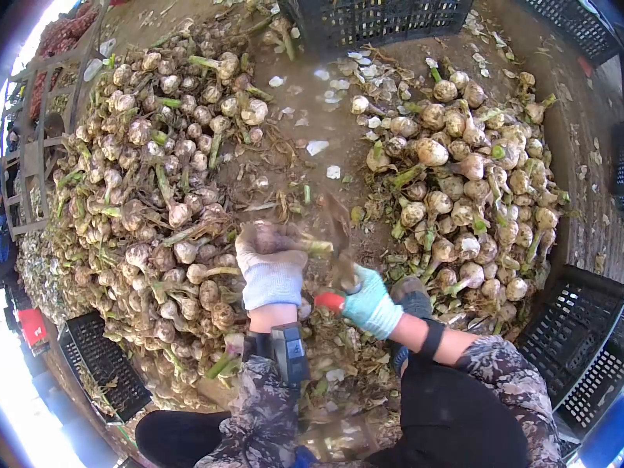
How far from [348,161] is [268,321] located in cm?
34.8

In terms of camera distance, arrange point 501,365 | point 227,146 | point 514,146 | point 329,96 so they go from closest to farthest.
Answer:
point 501,365
point 514,146
point 329,96
point 227,146

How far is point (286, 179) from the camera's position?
49.1 cm

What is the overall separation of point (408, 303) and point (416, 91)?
468 mm

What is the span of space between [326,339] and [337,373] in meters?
0.096

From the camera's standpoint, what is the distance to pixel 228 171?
0.514 metres

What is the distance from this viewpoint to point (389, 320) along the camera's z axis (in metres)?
0.280

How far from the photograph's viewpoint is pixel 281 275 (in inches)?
11.45

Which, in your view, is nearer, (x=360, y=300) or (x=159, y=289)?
(x=360, y=300)

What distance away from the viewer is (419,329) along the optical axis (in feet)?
0.874

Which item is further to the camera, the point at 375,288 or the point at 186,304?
the point at 186,304

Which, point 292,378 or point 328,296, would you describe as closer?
point 292,378

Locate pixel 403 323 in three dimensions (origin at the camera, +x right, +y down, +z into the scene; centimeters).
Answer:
(11.6, 11.5, 27.9)

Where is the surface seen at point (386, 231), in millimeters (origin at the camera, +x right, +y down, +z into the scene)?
(152, -6, 477)

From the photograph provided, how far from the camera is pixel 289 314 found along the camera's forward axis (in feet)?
0.924

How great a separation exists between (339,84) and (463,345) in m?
0.540

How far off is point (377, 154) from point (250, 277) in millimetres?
352

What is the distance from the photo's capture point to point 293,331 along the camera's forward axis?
0.235m

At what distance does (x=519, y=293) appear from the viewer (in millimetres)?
354

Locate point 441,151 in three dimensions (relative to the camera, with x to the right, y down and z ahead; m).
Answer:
(0.214, -0.141, 0.343)

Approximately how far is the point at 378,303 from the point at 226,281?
1.002 ft

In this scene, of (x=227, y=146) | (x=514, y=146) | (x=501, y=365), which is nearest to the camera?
(x=501, y=365)

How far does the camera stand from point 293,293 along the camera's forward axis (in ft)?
0.954
